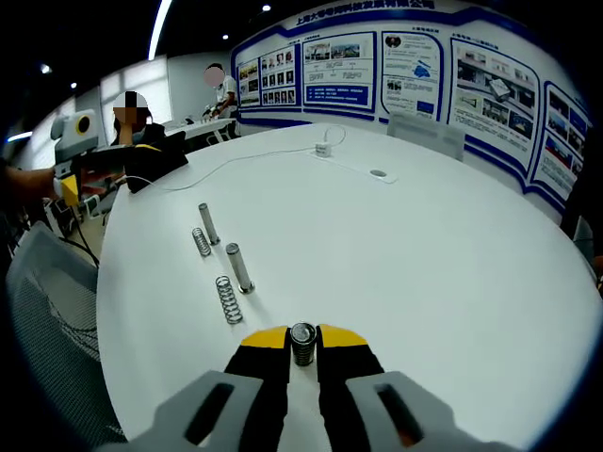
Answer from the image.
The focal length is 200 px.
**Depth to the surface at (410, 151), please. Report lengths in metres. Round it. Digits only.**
0.66

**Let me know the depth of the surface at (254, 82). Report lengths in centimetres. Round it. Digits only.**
297

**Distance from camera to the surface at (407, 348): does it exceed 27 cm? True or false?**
False.

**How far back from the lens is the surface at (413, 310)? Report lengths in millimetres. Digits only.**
167

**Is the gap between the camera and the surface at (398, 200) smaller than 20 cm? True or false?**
False.

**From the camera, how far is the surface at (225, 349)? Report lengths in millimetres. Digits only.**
141

